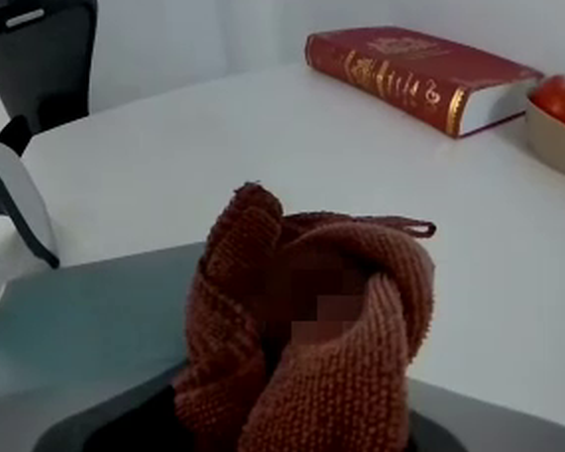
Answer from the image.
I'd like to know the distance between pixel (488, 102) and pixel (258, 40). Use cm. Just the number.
90.9
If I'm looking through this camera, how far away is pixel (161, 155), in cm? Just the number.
27.1
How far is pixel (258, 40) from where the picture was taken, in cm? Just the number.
94.0
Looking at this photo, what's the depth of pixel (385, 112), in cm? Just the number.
31.2
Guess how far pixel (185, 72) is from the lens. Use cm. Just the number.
126.0
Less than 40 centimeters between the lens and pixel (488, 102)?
yep
